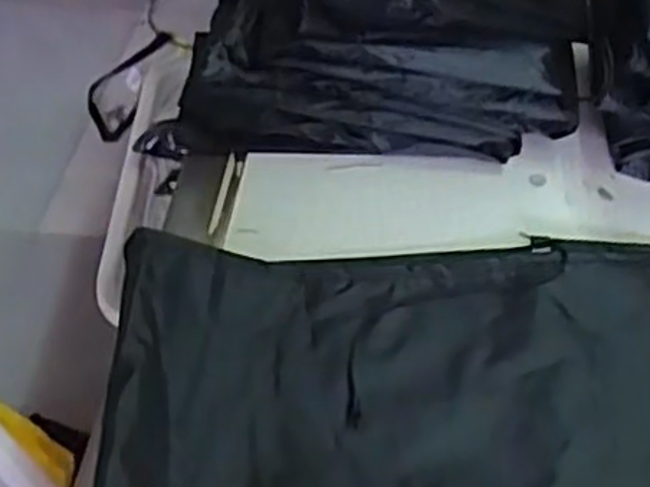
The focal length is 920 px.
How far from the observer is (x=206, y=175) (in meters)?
0.77

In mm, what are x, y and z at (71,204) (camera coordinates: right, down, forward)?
(-509, -79, 1881)

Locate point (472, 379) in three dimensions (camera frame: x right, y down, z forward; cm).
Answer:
(9.7, 8.9, 60.9)

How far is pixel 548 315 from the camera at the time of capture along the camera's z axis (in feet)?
2.05

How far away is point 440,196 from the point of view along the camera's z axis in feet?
2.37

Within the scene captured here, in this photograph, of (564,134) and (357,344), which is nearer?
(357,344)

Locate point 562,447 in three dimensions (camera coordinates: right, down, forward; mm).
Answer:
(146, 125, 571)

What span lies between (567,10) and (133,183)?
0.85m

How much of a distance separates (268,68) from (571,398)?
0.35 m

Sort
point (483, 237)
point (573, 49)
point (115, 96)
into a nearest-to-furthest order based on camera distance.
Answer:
point (483, 237) < point (573, 49) < point (115, 96)

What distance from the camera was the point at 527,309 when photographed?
0.65 meters

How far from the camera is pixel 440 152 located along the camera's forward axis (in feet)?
2.48

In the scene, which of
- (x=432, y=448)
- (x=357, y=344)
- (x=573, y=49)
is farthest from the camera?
(x=573, y=49)

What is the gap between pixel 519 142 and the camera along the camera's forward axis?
2.486 feet

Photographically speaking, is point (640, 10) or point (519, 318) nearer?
point (519, 318)

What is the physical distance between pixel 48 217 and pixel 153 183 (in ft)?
1.81

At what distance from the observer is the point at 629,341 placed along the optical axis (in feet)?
2.07

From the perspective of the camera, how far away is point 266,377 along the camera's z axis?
61.7 centimetres

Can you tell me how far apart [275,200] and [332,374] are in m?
0.17

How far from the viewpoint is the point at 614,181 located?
757 mm

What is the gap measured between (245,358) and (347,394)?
0.07m

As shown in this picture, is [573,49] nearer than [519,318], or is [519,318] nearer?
[519,318]

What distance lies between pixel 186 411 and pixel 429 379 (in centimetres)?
15.7
